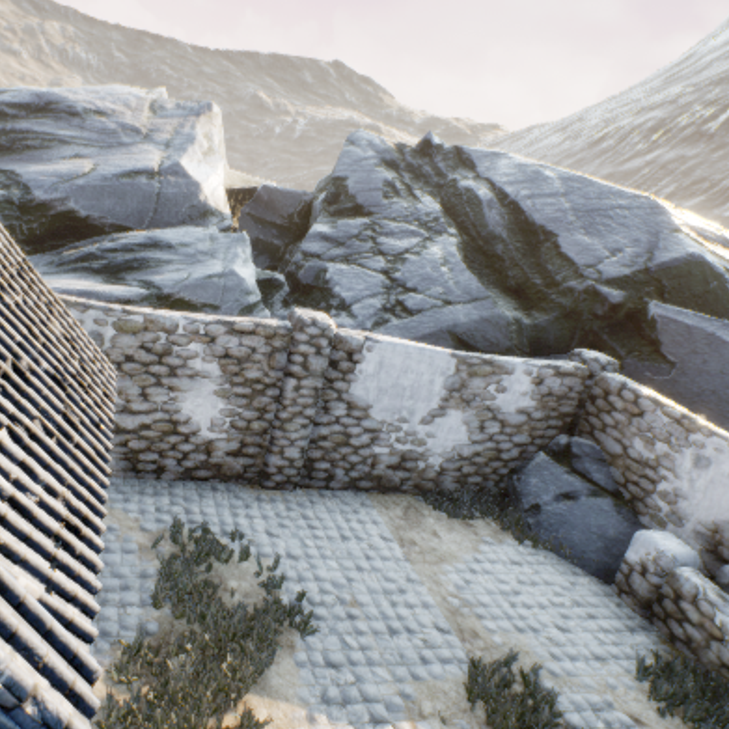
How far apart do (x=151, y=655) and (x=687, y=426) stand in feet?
29.7

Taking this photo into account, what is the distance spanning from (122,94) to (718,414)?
21.7 m

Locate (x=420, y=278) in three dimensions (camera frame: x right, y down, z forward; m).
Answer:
(1.27, -2.13, 14.97)

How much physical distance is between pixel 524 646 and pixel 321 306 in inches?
356

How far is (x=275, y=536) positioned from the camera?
31.0 ft

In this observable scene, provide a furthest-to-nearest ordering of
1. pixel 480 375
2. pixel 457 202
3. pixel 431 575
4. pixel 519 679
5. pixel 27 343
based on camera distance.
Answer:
pixel 457 202 > pixel 480 375 > pixel 431 575 > pixel 519 679 > pixel 27 343

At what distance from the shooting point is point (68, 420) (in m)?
4.44

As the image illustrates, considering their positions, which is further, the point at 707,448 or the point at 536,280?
the point at 536,280

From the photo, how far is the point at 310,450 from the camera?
10.9m

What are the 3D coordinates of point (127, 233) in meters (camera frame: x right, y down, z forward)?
(-6.51, -3.58, 15.44)

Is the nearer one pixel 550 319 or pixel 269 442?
pixel 269 442

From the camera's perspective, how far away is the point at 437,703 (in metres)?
7.32

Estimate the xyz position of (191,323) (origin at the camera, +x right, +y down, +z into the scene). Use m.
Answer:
(-2.81, -0.66, 9.23)

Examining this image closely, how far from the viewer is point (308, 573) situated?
8.84 meters

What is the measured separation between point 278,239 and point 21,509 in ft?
61.2

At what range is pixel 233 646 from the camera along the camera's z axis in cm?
714

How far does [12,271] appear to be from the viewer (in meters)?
5.05

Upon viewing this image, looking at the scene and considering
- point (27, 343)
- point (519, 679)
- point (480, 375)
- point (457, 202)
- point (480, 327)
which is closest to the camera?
point (27, 343)

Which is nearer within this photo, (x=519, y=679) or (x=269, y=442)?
(x=519, y=679)

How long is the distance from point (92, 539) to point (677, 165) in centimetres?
8937

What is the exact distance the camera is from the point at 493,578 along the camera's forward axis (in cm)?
1011

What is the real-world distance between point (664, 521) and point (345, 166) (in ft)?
45.4

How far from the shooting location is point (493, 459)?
12.4 meters
